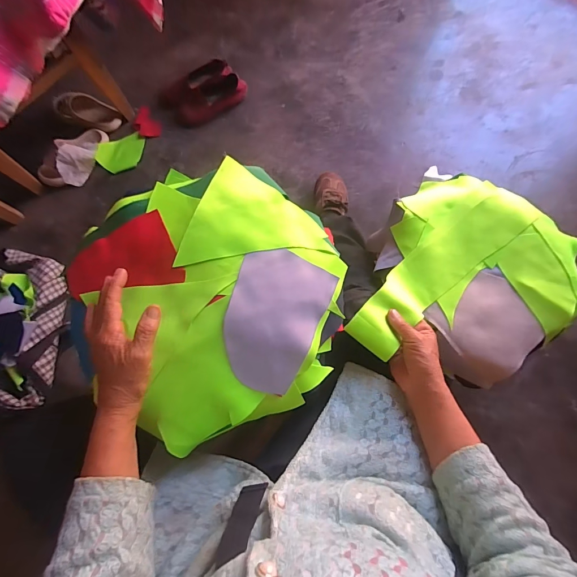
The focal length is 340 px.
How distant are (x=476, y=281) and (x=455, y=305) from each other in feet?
0.20

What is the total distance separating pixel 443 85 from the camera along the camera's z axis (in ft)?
3.45

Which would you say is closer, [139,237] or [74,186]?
[139,237]

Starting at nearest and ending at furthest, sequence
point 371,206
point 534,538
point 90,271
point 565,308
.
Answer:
point 534,538
point 90,271
point 565,308
point 371,206

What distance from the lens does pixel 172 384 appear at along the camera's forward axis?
399mm

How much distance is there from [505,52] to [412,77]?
1.011 feet

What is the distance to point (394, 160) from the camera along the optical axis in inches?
39.39

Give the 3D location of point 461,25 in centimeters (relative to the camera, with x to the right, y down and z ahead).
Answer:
(57.1, -87.0, 111.0)

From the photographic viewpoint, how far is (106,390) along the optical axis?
354mm

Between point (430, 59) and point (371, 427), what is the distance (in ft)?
3.83

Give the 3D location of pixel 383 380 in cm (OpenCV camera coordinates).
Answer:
(13.6, 13.2, 47.9)

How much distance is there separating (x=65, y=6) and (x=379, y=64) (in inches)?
33.69

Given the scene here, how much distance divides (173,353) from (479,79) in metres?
1.22

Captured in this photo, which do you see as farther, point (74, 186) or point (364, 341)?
point (74, 186)

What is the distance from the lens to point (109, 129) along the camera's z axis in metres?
1.03

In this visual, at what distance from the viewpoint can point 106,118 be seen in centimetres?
102.4

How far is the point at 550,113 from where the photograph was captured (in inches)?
39.97

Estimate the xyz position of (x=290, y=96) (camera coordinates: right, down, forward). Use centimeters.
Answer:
(0.6, -60.2, 105.3)

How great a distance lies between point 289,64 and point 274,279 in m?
0.97

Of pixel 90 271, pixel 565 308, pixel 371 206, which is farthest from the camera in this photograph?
pixel 371 206

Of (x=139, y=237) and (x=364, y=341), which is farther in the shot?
(x=364, y=341)

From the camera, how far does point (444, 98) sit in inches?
40.97

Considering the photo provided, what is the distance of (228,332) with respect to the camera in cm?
39.8
